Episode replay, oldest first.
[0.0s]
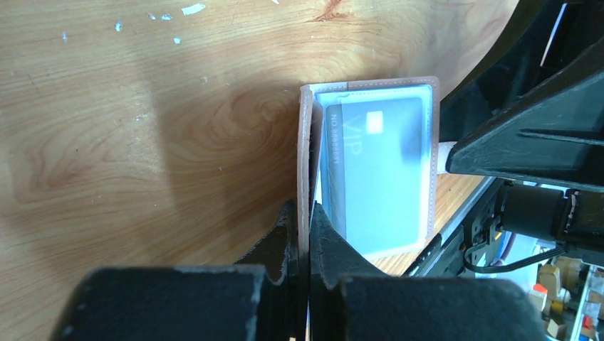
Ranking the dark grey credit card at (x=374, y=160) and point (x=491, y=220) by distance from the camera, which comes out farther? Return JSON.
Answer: {"estimate": "point (x=491, y=220)"}
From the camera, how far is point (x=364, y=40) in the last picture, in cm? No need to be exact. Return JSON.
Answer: {"estimate_cm": 18}
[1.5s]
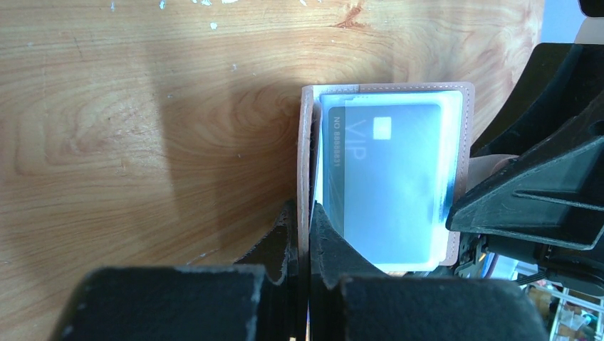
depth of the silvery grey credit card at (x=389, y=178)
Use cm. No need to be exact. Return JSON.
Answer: {"estimate_cm": 16}
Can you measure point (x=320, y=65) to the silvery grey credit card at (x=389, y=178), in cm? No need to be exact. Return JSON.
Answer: {"estimate_cm": 7}
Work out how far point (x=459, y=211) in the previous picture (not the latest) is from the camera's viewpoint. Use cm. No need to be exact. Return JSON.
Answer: {"estimate_cm": 32}
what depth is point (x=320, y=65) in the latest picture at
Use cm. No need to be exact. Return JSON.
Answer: {"estimate_cm": 15}
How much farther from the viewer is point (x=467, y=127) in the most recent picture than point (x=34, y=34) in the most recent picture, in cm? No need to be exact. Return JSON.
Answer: {"estimate_cm": 7}
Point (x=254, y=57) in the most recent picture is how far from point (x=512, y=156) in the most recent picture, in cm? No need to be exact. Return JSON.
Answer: {"estimate_cm": 15}
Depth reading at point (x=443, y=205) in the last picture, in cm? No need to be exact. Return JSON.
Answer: {"estimate_cm": 16}
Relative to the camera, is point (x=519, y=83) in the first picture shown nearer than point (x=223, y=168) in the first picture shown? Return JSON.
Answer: {"estimate": false}
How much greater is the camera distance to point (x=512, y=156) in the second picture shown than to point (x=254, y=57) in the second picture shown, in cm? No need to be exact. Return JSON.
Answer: {"estimate_cm": 5}
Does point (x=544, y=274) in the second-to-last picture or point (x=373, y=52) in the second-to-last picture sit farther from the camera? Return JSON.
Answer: {"estimate": "point (x=544, y=274) in the second-to-last picture"}
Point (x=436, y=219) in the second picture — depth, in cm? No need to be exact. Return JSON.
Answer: {"estimate_cm": 16}
